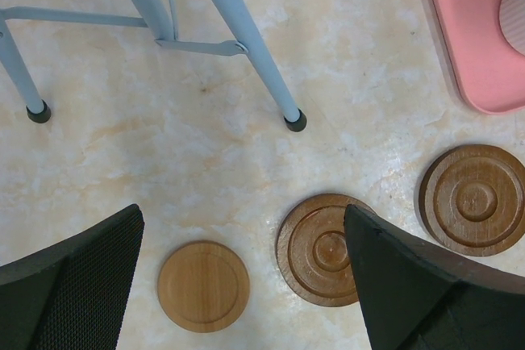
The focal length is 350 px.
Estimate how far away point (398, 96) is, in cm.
34.4
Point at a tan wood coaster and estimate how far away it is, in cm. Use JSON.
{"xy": [311, 255], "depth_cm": 33.6}
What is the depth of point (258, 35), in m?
0.196
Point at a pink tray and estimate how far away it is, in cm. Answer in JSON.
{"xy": [509, 81], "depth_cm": 34.2}
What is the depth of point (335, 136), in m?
0.344
